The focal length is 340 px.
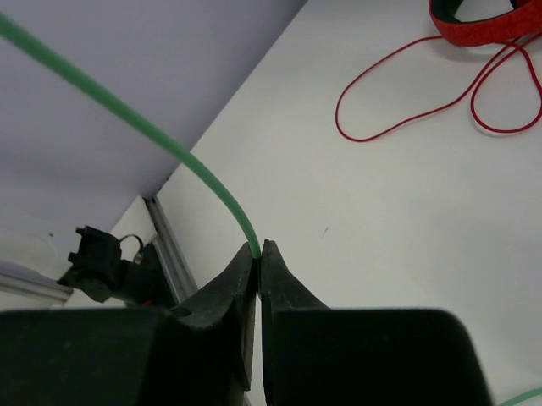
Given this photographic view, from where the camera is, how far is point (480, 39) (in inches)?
13.05

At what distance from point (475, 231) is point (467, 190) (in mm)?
40

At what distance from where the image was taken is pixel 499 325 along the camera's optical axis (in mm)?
239

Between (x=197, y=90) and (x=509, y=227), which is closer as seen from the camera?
(x=509, y=227)

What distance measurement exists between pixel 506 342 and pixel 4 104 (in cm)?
78.1

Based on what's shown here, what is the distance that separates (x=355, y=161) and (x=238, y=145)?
256mm

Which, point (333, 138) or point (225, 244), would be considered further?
point (225, 244)

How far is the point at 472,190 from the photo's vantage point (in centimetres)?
29.5

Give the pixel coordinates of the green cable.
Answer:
(169,139)

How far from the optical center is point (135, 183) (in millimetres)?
753

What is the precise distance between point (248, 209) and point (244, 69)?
0.406m

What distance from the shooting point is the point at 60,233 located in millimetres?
453

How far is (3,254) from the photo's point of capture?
0.407 m

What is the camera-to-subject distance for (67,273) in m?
0.451

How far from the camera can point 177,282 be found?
1.734ft

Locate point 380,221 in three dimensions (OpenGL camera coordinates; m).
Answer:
(0.110, -0.016, -0.342)

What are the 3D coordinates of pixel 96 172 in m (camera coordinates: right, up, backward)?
(-0.373, 0.070, -0.706)

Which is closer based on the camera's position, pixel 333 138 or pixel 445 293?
pixel 445 293
